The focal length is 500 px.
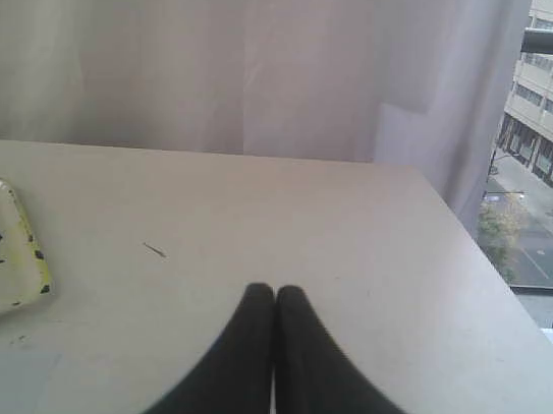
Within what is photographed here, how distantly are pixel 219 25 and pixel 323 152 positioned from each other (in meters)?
0.253

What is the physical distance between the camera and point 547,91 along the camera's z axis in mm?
2236

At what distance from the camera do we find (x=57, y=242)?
0.505 metres

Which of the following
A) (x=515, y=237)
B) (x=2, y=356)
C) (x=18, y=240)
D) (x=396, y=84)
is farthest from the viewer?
(x=515, y=237)

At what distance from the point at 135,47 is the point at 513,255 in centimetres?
169.3

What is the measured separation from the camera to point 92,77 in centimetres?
74.5

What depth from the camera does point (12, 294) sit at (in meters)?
0.428

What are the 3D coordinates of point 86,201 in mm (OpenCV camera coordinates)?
(-220, -6, 581)

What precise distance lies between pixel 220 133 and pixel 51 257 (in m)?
0.367

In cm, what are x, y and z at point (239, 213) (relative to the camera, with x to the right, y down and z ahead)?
(-4.3, 0.7, 58.4)

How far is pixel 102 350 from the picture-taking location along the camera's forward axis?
38.4 cm

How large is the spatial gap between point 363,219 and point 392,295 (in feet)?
0.458

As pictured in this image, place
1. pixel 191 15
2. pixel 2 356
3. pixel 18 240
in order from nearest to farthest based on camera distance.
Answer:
1. pixel 2 356
2. pixel 18 240
3. pixel 191 15

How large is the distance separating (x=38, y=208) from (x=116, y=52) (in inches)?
11.20

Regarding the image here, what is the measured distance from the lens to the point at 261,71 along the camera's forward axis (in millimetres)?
745

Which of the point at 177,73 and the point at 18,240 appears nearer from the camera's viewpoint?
the point at 18,240

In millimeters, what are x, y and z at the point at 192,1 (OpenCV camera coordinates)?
(-117, -289, 695)

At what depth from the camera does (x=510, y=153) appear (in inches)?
96.48

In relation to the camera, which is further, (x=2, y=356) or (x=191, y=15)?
(x=191, y=15)

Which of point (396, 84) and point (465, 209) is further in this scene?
point (465, 209)

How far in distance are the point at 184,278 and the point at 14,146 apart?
1.298 feet

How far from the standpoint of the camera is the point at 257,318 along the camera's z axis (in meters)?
0.089

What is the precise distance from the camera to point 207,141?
78.9 centimetres
